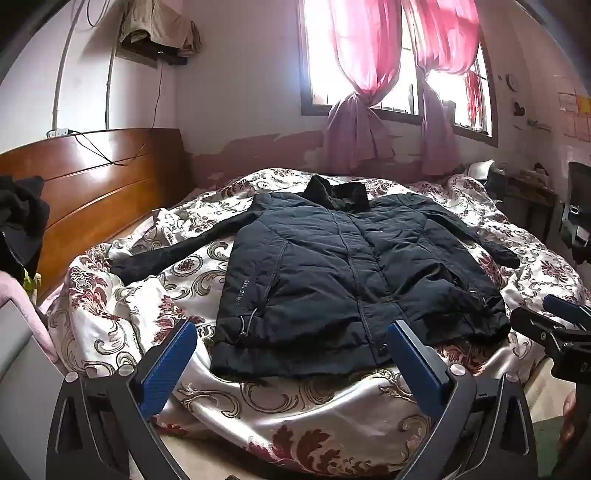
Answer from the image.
From the viewpoint of this photo, the floral bedspread at 296,403 is 21.4 centimetres away.
Comparing the point at 308,65 and the point at 324,201, the smaller distance from the camera belongs to the point at 324,201.
Between the point at 113,243 and the point at 110,212, the one lying at greater depth is the point at 110,212.
Looking at the point at 166,286 and the point at 428,407, what sits nearer the lens is the point at 428,407.
From where the picture was taken, the point at 169,128 is about 119.4 centimetres away.
The point at 308,65 and the floral bedspread at 296,403 are 174.7 centimetres apart.
